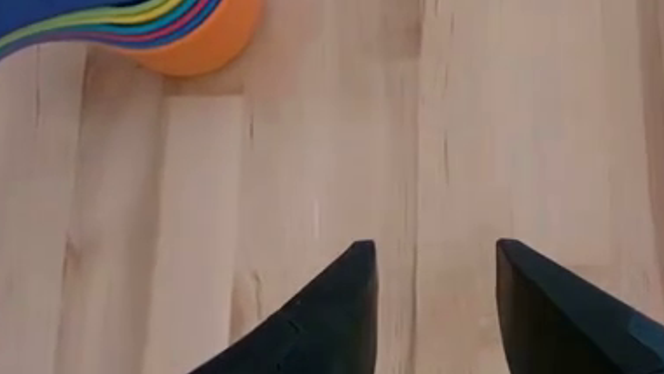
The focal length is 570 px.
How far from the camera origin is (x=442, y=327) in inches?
10.67

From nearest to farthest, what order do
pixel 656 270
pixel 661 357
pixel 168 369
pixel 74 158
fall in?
pixel 661 357 < pixel 656 270 < pixel 168 369 < pixel 74 158

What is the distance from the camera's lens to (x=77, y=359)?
0.30 metres

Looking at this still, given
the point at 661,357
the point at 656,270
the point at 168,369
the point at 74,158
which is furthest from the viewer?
the point at 74,158

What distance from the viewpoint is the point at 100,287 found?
0.31 meters

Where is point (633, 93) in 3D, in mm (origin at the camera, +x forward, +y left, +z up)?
(267, -150, 47)

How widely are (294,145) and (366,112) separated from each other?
0.04m

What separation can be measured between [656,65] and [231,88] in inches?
8.62

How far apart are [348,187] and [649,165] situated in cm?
14.8

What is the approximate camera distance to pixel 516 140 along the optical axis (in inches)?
10.83

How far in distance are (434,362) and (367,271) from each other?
0.650ft

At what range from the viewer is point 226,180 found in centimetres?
30.0

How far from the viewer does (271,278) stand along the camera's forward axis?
11.41 inches

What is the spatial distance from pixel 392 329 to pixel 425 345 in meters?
0.02

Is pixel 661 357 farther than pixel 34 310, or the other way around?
pixel 34 310

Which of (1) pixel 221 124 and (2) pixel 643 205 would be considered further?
(1) pixel 221 124

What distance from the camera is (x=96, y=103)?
0.32 m

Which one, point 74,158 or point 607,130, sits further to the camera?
point 74,158

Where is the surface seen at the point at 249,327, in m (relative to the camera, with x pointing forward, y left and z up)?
(0.289, 0.040, -0.069)

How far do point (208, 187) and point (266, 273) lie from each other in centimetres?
5.4

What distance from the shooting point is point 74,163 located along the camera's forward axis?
1.043 ft

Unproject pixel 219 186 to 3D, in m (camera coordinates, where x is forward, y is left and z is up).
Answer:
(0.301, 0.057, 0.001)

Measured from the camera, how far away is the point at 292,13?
306 millimetres
